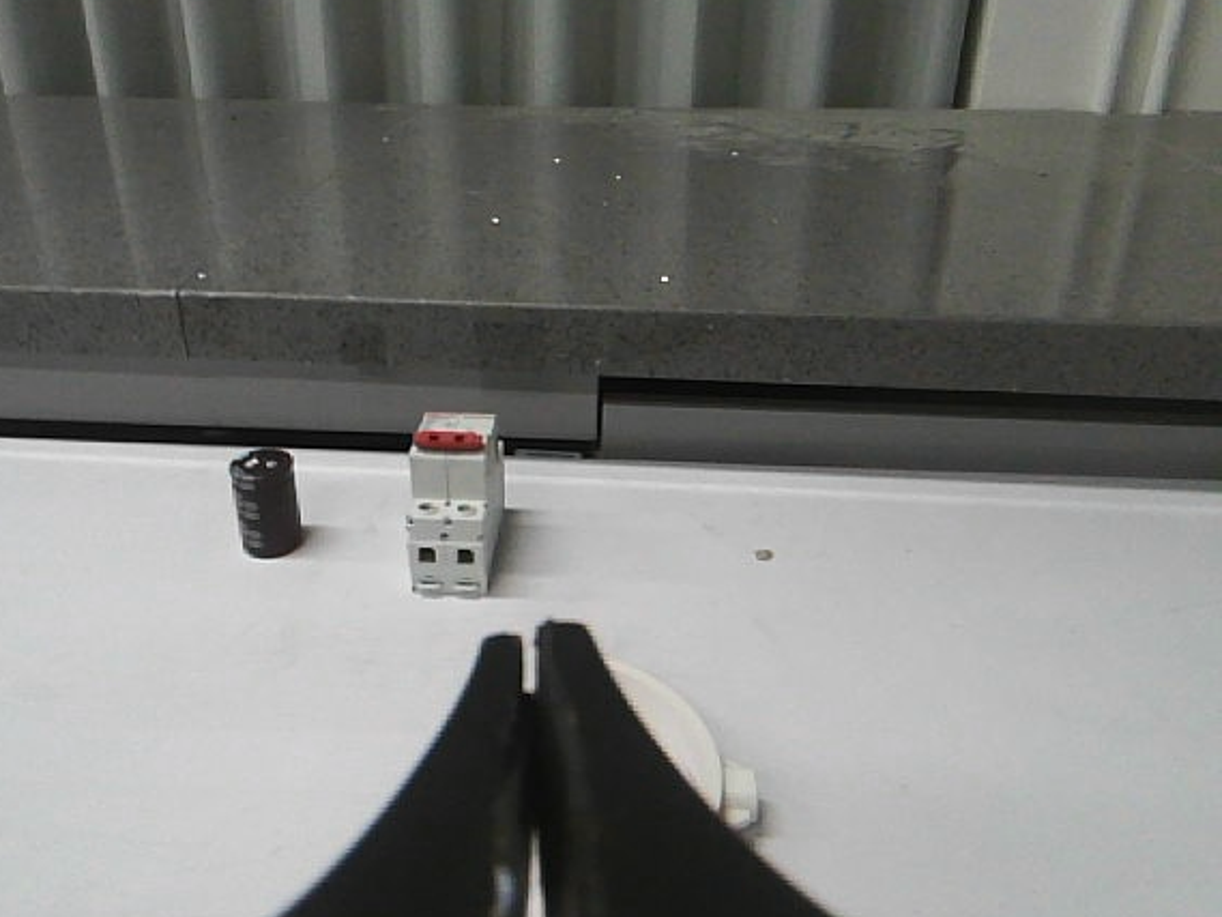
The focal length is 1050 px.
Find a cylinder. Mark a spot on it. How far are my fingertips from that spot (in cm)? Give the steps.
Where the fingertips would meet: at (554, 712), depth ≈ 11.7 cm
Cylinder: at (260, 473), depth ≈ 50.7 cm
Ahead = object depth − fingertip depth = 50.7 − 11.7 = 39.0 cm
Right of the fingertips ≈ -13.1 cm
Down from the fingertips ≈ -0.7 cm
Straight-line distance = √(ahead² + right² + down²) = √(39.0² + (-13.1)² + (-0.7)²) = 41.1 cm
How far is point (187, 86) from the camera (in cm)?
118.9
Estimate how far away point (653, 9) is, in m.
1.089
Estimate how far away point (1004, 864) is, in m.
0.358
